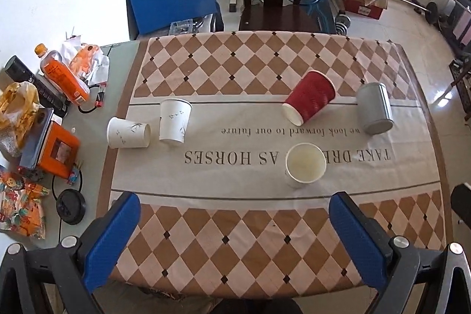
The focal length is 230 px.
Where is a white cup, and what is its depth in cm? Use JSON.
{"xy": [128, 133], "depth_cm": 47.2}
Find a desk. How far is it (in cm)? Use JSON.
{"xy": [231, 246], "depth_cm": 41.1}
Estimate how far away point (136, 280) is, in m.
0.378
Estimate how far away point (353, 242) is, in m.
0.082
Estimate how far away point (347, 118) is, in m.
0.521
